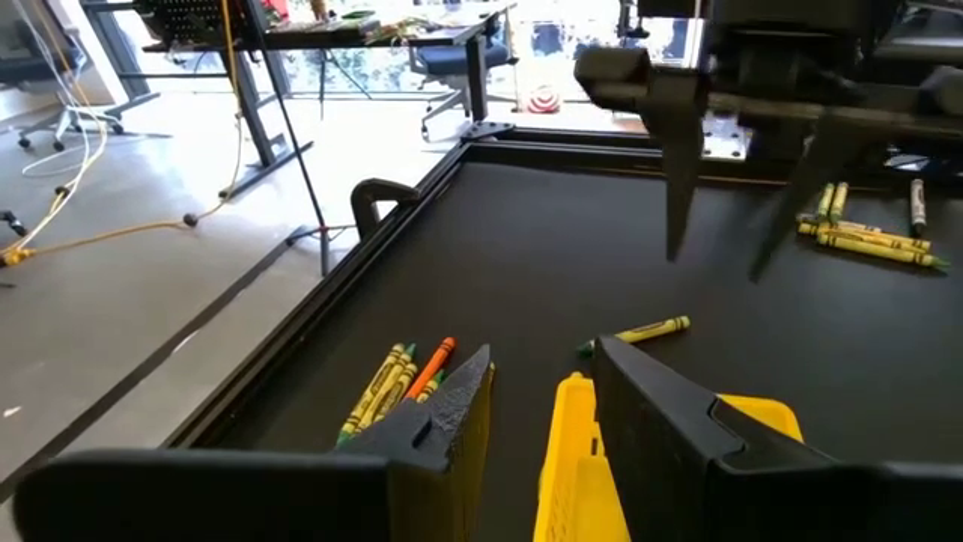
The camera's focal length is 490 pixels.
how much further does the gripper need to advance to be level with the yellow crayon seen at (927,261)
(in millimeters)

275 mm

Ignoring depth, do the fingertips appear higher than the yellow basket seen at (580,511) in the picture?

yes

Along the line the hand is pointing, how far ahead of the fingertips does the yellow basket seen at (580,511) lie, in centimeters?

10.4 cm

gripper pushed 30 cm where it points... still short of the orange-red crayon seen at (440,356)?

no

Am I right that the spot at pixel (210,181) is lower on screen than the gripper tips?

no

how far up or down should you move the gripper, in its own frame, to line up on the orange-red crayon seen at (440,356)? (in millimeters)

down by 120 mm

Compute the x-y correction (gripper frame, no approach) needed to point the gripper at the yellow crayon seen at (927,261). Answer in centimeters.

right by 34.6 cm; down by 6.6 cm

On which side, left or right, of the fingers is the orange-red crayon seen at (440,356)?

left

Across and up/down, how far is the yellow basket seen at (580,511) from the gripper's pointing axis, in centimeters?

right by 4.0 cm; down by 15.1 cm

